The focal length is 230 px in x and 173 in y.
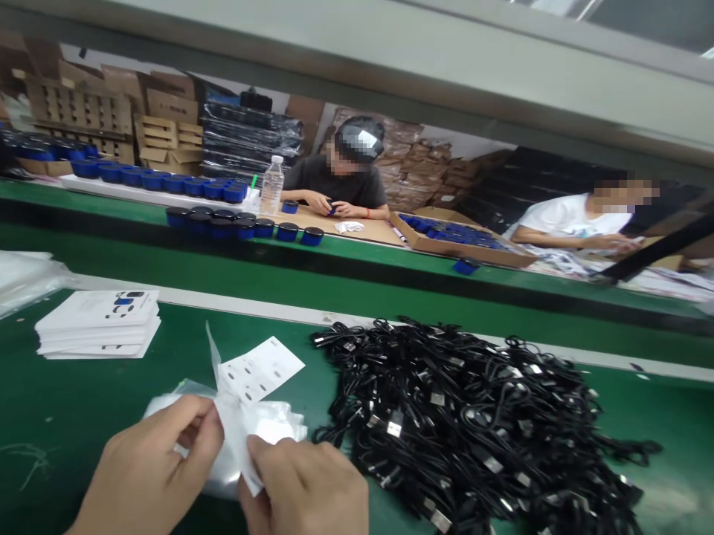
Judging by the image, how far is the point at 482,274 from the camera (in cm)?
92.5

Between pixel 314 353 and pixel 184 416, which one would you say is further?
pixel 314 353

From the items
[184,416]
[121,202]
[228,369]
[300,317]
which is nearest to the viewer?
[184,416]

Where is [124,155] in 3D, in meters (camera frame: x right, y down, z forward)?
(-2.793, -1.830, 2.256)

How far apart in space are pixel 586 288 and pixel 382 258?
0.831m

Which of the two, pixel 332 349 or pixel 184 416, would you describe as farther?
pixel 332 349

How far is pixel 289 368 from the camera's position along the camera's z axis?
310 millimetres

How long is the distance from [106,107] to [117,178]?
3.170m

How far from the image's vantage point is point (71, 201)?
45.9 centimetres

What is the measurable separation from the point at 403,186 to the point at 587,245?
2827 mm

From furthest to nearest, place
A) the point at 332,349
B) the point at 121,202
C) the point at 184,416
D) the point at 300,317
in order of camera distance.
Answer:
the point at 121,202, the point at 300,317, the point at 332,349, the point at 184,416

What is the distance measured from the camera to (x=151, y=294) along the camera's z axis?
0.285 meters

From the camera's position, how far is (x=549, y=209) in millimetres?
1513

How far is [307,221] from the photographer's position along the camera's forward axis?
826 millimetres

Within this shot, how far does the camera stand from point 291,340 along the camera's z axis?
1.167 feet

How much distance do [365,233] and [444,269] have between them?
0.993ft

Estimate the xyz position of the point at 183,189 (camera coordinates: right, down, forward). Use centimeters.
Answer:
(-53.0, -32.3, 61.7)

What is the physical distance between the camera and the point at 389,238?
89.3 cm

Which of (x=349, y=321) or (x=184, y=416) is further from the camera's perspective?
(x=349, y=321)

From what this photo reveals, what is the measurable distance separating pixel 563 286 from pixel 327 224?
0.914 m

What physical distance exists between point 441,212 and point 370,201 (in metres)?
3.172

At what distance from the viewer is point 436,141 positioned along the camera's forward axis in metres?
3.489

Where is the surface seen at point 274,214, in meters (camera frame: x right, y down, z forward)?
(-0.284, -0.245, 0.764)
